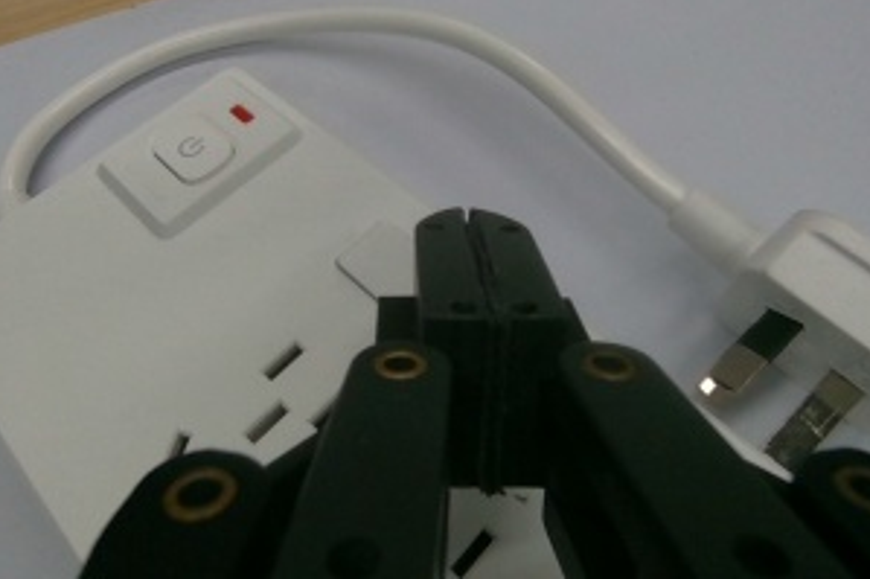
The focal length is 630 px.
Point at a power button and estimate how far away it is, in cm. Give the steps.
Pixel: (196, 149)
Endpoints: (166, 164), (226, 134)
Size in pixels = √((226 − 166)² + (164 − 134)²) = 67 px
True size ≈ 1.4 cm
Depth = focal length × true size ÷ size in pixels = 630 × 1.4 ÷ 67 = 13.2 cm
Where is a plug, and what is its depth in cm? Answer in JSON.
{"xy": [836, 312], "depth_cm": 10.5}
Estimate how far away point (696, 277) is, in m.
0.145
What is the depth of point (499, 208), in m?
0.159
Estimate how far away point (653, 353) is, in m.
0.136
